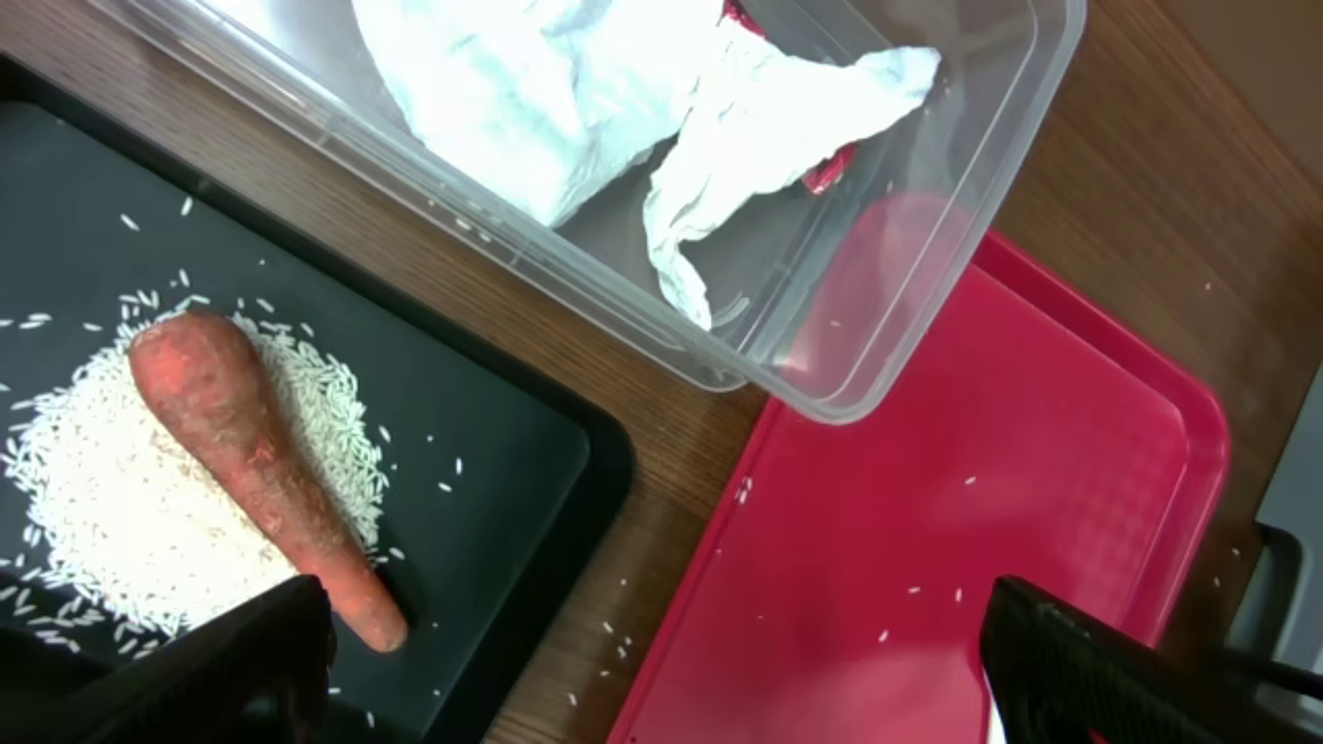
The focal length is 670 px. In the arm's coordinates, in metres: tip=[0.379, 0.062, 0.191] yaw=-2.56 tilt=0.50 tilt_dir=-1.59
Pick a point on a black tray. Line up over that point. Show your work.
Black tray: at (499, 538)
Spot straight below the gripper: (520, 430)
Offset right in the picture ≈ -0.009 m
Offset up in the picture ≈ -0.047 m
Picture right, in the arm's axes = (cos(yaw), sin(yaw)) = (cos(-2.56), sin(-2.56)) = (-0.836, -0.549)
Picture up, in the arm's axes = (-sin(yaw), cos(yaw)) = (0.549, -0.836)
Move = offset right × picture right + offset up × picture up = -0.009 × (-0.836, -0.549) + (-0.047) × (0.549, -0.836) = (-0.018, 0.044) m
Goal = tip + move = (0.379, 0.062) + (-0.018, 0.044) = (0.361, 0.106) m
Distance to move = √((-0.018)² + 0.044²) = 0.048 m
Lined up to begin with (within 0.02 m)? 0.048 ≥ 0.02, so no
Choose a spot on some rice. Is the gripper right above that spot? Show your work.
Rice: at (162, 554)
Spot straight below the gripper: (520, 430)
Offset right in the picture ≈ -0.133 m
Offset up in the picture ≈ -0.043 m
Picture right, in the arm's axes = (cos(yaw), sin(yaw)) = (cos(-2.56), sin(-2.56)) = (-0.836, -0.549)
Picture up, in the arm's axes = (-sin(yaw), cos(yaw)) = (0.549, -0.836)
Move = offset right × picture right + offset up × picture up = -0.133 × (-0.836, -0.549) + (-0.043) × (0.549, -0.836) = (0.088, 0.109) m
Goal = tip + move = (0.379, 0.062) + (0.088, 0.109) = (0.467, 0.171) m
Distance to move = √(0.088² + 0.109²) = 0.140 m
Lined up (within 0.02 m)? 0.140 ≥ 0.02, so no
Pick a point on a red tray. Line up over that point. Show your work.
Red tray: at (1030, 466)
Spot straight below the gripper: (520, 430)
Offset right in the picture ≈ 0.278 m
Offset up in the picture ≈ -0.028 m
Picture right, in the arm's axes = (cos(yaw), sin(yaw)) = (cos(-2.56), sin(-2.56)) = (-0.836, -0.549)
Picture up, in the arm's axes = (-sin(yaw), cos(yaw)) = (0.549, -0.836)
Move = offset right × picture right + offset up × picture up = 0.278 × (-0.836, -0.549) + (-0.028) × (0.549, -0.836) = (-0.248, -0.129) m
Goal = tip + move = (0.379, 0.062) + (-0.248, -0.129) = (0.131, -0.067) m
Distance to move = √((-0.248)² + (-0.129)²) = 0.280 m
Lined up to begin with (within 0.02 m)? 0.280 ≥ 0.02, so no
